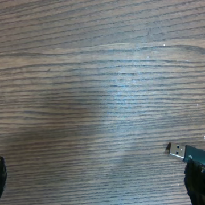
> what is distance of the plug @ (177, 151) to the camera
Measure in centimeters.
16.5 cm
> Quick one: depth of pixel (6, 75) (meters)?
0.168 m
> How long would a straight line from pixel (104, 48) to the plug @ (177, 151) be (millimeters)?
115 mm
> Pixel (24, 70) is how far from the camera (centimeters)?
16.9 cm
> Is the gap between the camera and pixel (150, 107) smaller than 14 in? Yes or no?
Yes
